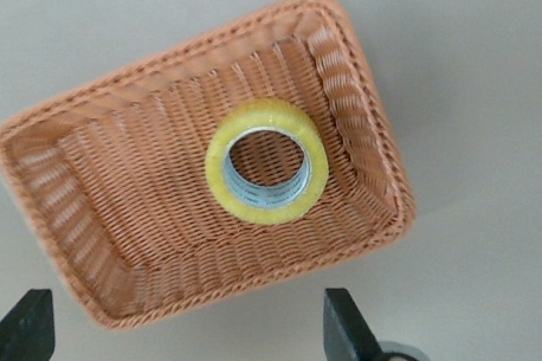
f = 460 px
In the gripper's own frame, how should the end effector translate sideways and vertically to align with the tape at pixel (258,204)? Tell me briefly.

Move 1.9 inches to the right and 1.4 inches down.

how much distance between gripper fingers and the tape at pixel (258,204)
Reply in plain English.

Distance from the fingertips to the tape at pixel (258,204): 10.8 inches.

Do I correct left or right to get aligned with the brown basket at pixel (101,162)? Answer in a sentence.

Aligning the TCP with the brown basket at pixel (101,162) requires a shift to the left.

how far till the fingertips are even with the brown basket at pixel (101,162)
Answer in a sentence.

The remaining forward travel before the fingers are even with the brown basket at pixel (101,162) is 12.3 inches.

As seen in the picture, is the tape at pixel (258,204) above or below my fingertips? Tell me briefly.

In the picture, the tape at pixel (258,204) is above the fingertips.

